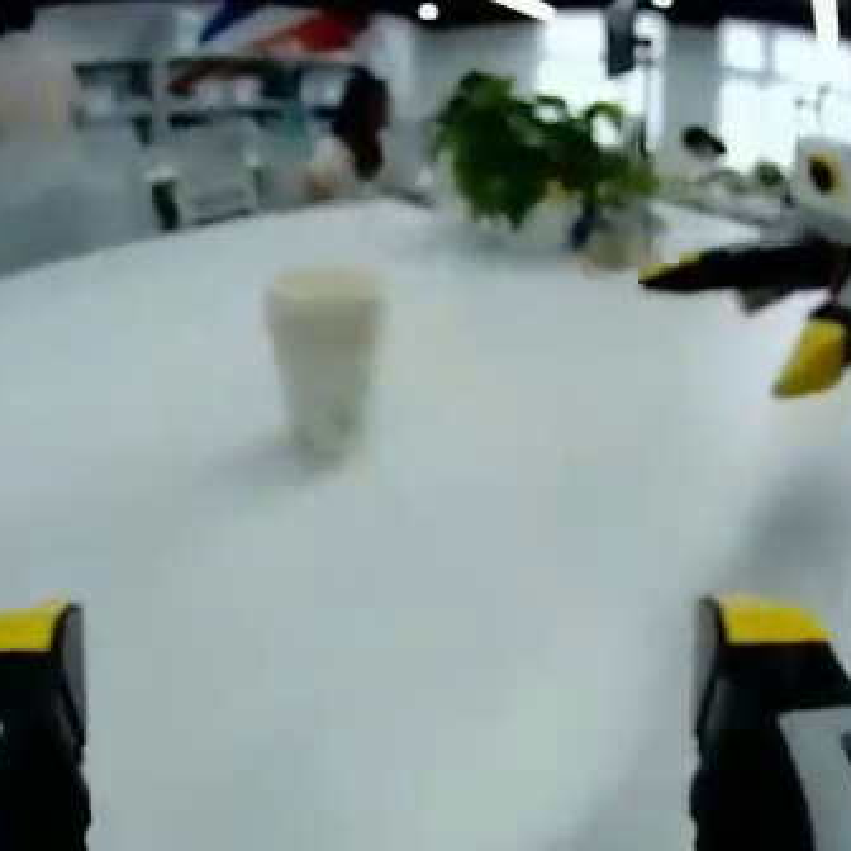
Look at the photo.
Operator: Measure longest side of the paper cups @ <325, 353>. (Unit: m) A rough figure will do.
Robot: approx. 0.13 m
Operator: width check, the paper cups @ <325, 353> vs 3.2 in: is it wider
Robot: nope
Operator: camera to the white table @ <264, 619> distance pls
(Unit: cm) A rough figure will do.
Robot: approx. 24 cm
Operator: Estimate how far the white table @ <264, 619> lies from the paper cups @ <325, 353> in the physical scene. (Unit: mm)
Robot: approx. 149 mm
